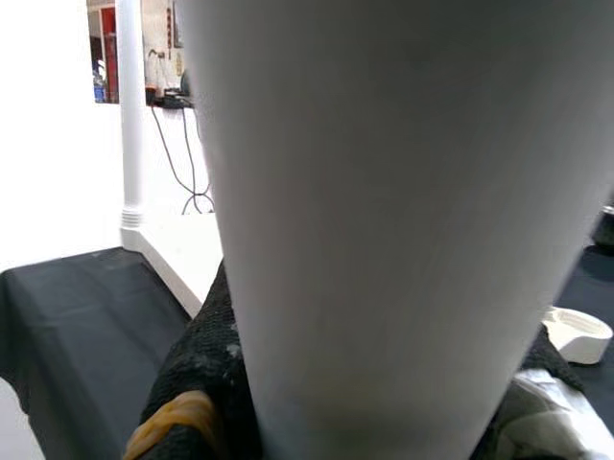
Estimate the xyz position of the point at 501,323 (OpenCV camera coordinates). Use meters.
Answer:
(0.026, 0.013, 0.053)

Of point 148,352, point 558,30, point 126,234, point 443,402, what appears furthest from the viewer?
point 126,234

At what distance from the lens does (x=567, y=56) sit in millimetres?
39

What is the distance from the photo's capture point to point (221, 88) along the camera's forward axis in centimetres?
4.6

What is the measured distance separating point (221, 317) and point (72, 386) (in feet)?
0.988

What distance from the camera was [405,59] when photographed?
40 millimetres

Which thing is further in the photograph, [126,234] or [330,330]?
[126,234]

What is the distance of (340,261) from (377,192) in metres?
0.010

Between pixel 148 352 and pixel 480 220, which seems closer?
pixel 480 220

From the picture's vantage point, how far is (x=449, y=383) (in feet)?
0.191

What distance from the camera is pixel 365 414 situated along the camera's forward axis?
0.202ft

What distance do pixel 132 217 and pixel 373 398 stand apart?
0.521 m

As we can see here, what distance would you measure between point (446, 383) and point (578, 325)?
415 millimetres

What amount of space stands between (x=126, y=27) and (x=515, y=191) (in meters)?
0.523

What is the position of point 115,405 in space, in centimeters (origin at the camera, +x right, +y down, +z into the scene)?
(-13.5, 12.7, 27.3)

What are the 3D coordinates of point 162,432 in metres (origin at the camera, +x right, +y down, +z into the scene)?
(-0.023, 0.032, 0.061)

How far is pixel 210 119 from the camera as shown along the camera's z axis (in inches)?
1.95

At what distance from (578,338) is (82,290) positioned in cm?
48.8

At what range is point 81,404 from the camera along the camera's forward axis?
284 millimetres

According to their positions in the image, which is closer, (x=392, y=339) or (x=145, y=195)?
(x=392, y=339)

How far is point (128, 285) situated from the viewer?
0.428 meters

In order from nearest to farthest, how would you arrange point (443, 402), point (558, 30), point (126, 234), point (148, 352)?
1. point (558, 30)
2. point (443, 402)
3. point (148, 352)
4. point (126, 234)

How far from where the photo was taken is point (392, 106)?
4.1 centimetres
